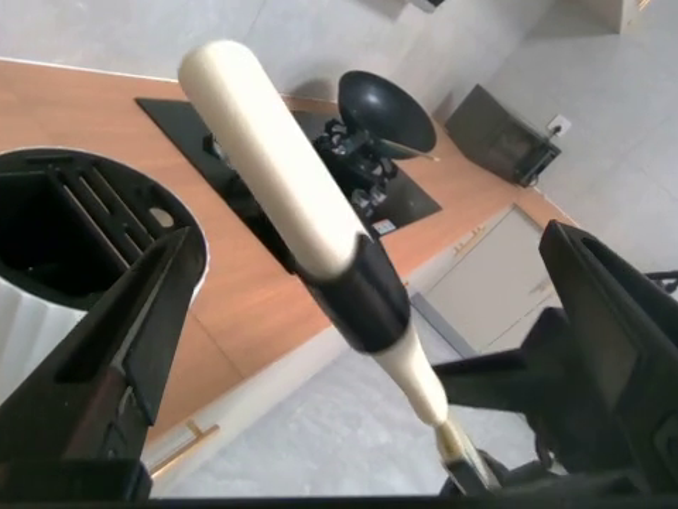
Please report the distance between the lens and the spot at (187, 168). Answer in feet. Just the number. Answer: 2.2
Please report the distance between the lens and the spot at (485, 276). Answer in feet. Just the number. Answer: 6.1
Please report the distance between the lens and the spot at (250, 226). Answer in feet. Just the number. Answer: 2.2
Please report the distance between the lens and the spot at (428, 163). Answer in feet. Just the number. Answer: 4.8
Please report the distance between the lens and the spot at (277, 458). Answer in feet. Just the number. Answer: 4.5
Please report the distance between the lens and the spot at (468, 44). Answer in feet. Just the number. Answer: 5.2
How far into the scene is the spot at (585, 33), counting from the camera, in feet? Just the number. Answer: 5.6
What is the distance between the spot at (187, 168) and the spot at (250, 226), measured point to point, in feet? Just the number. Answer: 0.4
